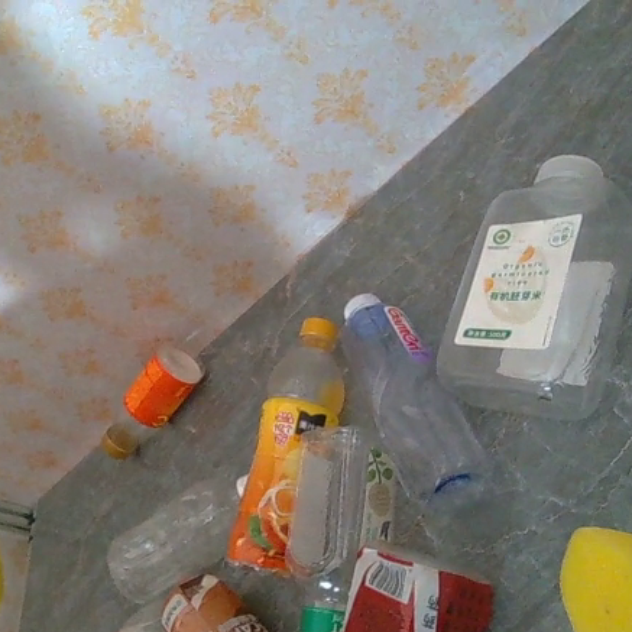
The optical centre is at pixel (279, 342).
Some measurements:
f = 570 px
Prompt: Estimate the white label's position minus the fingertip point, component-wise along the camera axes x right, y down, z forward, in cm.
Response: (15.1, -6.5, 23.0)

